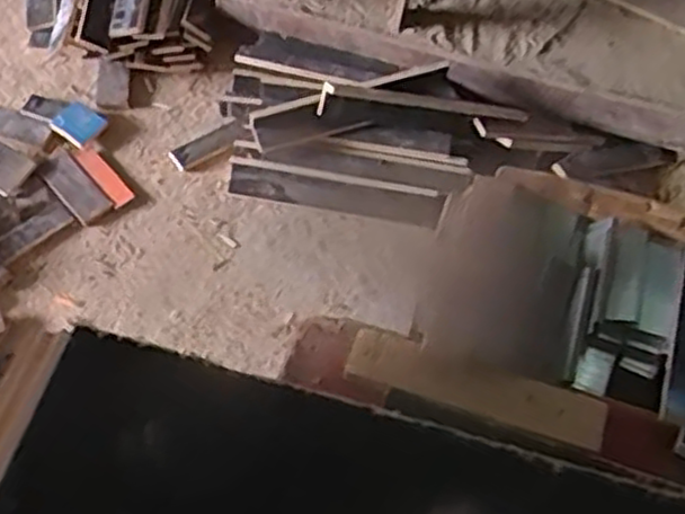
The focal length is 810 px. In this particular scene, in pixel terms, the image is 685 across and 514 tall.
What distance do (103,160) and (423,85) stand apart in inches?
25.26

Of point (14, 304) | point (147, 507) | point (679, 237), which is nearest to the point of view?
point (147, 507)

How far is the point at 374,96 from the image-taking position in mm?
1522

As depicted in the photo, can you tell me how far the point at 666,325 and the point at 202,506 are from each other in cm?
56.2

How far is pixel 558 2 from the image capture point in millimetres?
1687

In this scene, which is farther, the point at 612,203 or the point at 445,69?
the point at 445,69

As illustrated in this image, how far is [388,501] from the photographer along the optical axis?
19.3cm

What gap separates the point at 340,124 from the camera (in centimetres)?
151.1

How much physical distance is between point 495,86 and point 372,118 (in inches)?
10.71

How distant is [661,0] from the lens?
1.652 meters

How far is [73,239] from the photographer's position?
4.812 ft

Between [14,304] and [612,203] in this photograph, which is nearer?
[612,203]

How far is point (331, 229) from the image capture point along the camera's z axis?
1513 mm

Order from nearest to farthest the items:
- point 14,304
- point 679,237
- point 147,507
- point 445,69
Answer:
point 147,507
point 679,237
point 14,304
point 445,69

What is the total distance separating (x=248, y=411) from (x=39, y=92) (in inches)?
63.35

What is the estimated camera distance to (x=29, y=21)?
1704 millimetres

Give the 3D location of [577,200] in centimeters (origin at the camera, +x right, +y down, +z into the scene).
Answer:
(20.5, -5.0, 73.7)

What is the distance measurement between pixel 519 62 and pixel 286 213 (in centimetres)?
53.2

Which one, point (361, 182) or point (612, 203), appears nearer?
point (612, 203)

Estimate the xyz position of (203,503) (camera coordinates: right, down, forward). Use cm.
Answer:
(-3.3, 5.8, 18.9)

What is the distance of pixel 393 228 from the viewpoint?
1.497 metres

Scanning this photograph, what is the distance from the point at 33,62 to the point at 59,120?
0.583 ft

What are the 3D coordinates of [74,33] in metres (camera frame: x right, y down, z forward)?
(-0.559, -0.468, 1.636)
